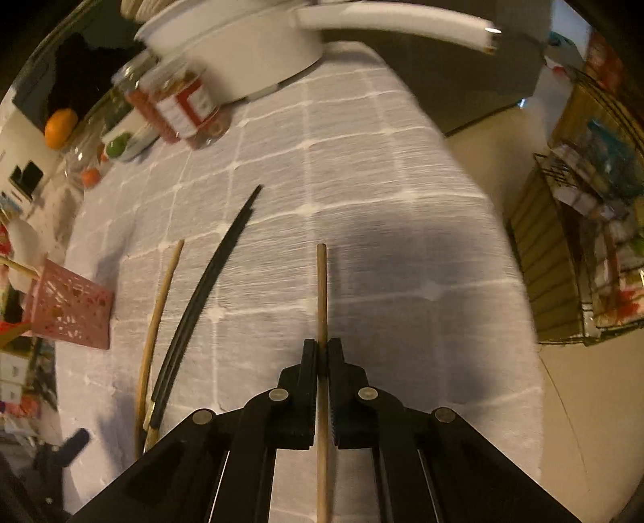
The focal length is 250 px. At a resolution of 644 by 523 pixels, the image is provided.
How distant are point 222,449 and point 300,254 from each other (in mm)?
125

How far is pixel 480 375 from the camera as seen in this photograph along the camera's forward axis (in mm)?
113

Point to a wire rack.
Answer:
(596, 241)

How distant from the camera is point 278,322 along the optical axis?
15.1 centimetres

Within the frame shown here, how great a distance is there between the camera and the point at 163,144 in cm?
26.3

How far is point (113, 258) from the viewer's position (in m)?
0.214

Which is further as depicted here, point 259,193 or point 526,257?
point 526,257

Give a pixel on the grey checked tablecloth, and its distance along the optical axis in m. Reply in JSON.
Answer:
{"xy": [362, 169], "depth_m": 0.171}

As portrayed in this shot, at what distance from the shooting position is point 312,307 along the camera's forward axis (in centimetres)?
15.0

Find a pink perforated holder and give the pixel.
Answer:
(73, 310)

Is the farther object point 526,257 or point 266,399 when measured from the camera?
point 526,257

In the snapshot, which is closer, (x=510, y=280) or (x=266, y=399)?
(x=266, y=399)

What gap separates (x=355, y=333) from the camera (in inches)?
5.47

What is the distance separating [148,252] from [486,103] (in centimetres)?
86.6

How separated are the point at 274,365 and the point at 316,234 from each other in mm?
88

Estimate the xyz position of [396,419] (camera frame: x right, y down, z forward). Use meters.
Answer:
(0.022, 0.041, 0.064)

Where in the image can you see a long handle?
[402,18]

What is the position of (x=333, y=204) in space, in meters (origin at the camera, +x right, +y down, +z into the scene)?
(0.007, -0.055, 0.168)

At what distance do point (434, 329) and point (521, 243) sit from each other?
16.16 inches

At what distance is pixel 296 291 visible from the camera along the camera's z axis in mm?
155

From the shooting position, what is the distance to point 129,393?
0.159m
